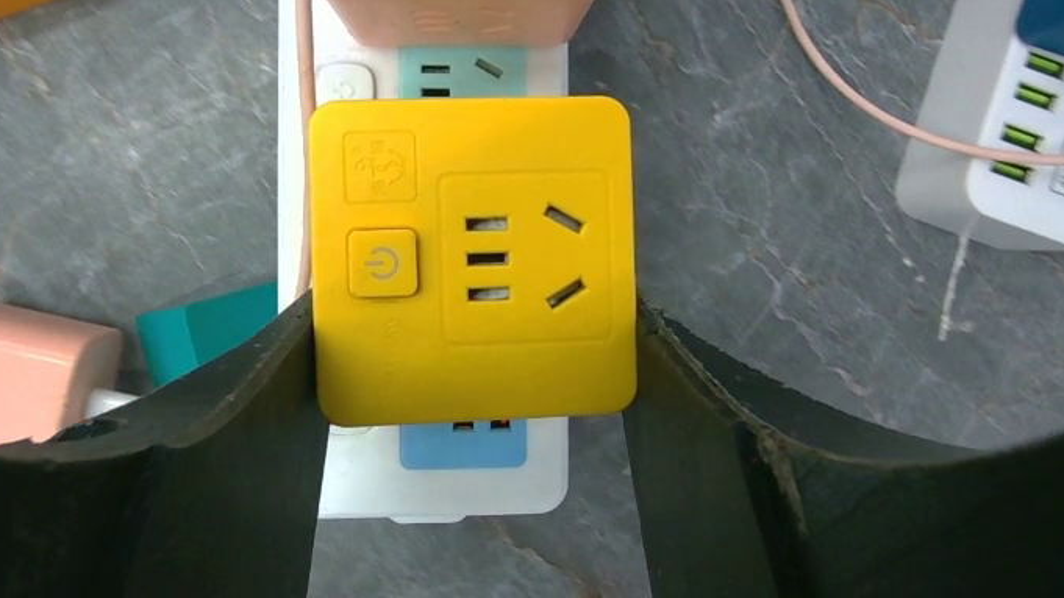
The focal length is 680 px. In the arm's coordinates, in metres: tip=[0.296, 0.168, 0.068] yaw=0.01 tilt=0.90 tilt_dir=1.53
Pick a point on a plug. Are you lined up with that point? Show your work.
Plug: pixel (474, 294)
Where the gripper would land if it went straight down: (480, 301)
Offset right in the picture ≈ -0.003 m
Offset up in the picture ≈ 0.004 m
Picture right, in the arm's axes = (cos(yaw), sin(yaw)) = (cos(0.01), sin(0.01)) = (1.000, 0.010)
Picture up, in the arm's axes = (-sin(yaw), cos(yaw)) = (-0.010, 1.000)
Move = offset right × picture right + offset up × picture up = -0.003 × (1.000, 0.010) + 0.004 × (-0.010, 1.000) = (-0.003, 0.004) m
New position = tip + move = (0.296, 0.168) + (-0.003, 0.004) = (0.293, 0.172) m
Length of the move = √((-0.003)² + 0.004²) = 0.005 m
Lined up (within 0.02 m)? 0.005 < 0.02, so yes
